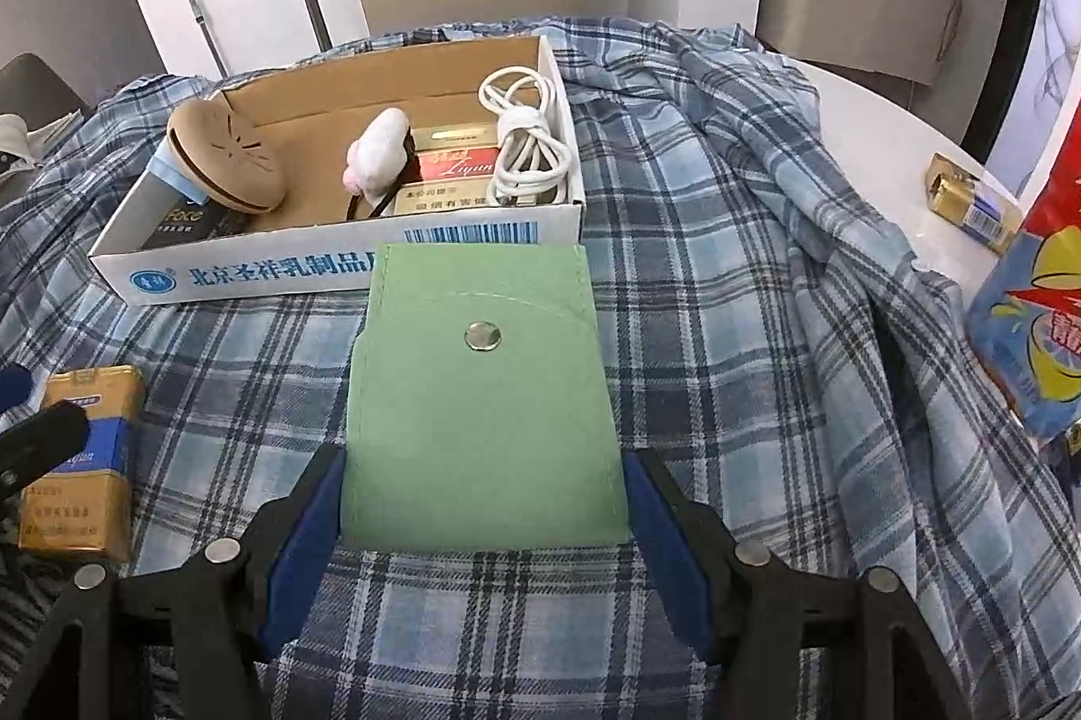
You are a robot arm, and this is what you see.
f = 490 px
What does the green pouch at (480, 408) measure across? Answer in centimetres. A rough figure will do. Around 7 cm across.
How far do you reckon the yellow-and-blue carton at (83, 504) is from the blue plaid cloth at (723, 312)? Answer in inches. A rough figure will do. I get 10 in.
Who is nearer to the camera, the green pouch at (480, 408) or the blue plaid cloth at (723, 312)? I'd say the green pouch.
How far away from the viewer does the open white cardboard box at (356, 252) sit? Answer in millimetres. The camera is 186 mm from the open white cardboard box at (356, 252).
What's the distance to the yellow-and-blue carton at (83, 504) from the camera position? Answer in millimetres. Depth: 134 mm.
